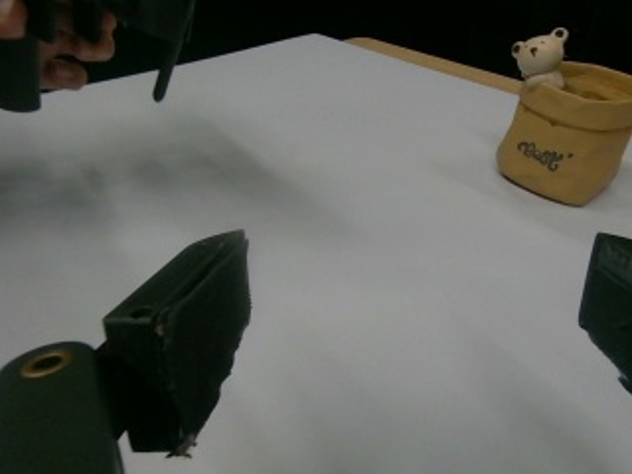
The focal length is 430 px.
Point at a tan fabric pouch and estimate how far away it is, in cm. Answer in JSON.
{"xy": [569, 133], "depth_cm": 27.2}
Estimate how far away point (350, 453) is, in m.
0.17
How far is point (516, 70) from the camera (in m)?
1.56
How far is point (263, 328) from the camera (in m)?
0.22
